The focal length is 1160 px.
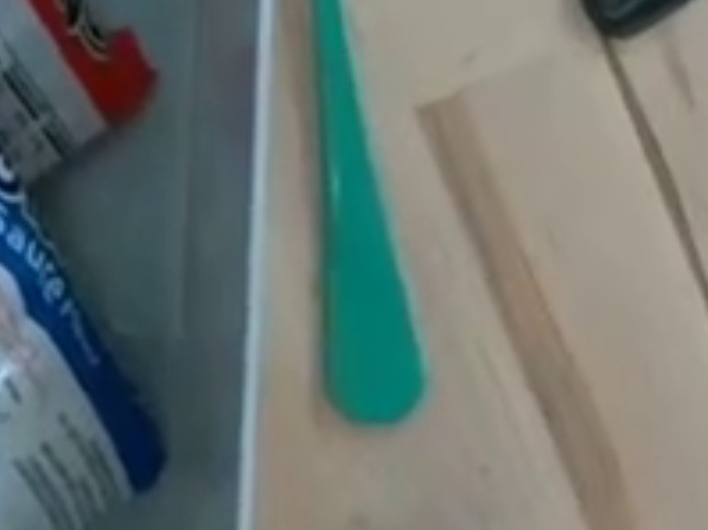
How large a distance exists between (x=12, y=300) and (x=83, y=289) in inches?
2.06

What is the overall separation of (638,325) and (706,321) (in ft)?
0.051

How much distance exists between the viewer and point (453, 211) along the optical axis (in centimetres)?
24.7

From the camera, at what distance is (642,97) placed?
25.6cm

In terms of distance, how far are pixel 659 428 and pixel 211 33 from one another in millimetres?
124

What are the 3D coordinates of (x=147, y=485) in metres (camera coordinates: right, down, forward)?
(-0.040, 0.042, 0.219)

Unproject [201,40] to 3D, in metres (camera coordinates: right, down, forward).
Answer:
(-0.030, -0.043, 0.234)

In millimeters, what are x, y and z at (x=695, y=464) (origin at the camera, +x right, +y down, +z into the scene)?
(74, 44, 251)

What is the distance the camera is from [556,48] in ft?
0.832

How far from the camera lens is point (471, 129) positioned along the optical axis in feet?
0.817

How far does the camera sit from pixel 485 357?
245mm

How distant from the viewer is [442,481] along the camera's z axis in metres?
0.242

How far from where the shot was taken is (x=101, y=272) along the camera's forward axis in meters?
0.226

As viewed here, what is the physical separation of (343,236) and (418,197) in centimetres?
1.8

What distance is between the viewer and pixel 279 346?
238 mm

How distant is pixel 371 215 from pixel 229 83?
0.058 m

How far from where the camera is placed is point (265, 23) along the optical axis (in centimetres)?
16.3
